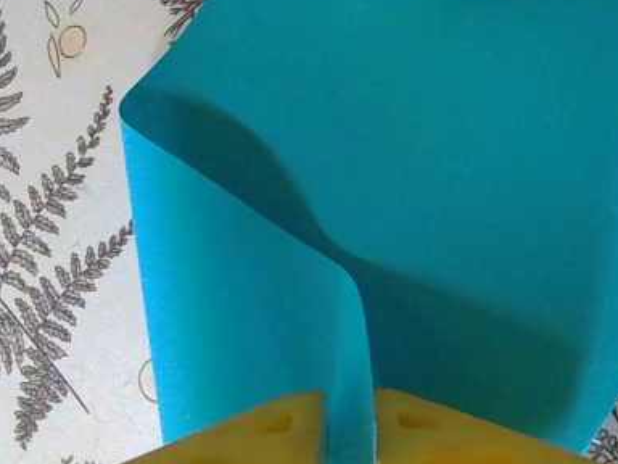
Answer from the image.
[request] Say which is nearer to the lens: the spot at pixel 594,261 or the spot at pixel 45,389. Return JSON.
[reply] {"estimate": "spot at pixel 594,261"}
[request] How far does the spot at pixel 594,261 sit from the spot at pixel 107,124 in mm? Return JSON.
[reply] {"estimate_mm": 95}
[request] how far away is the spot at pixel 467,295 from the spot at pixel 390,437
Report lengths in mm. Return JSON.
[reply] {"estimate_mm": 31}
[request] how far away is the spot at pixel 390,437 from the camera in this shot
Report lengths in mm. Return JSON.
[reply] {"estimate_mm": 76}
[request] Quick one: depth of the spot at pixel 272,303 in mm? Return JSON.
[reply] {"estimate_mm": 110}
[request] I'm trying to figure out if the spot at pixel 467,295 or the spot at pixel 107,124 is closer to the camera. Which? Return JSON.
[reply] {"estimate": "spot at pixel 467,295"}
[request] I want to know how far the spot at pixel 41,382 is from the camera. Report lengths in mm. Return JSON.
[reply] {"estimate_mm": 127}
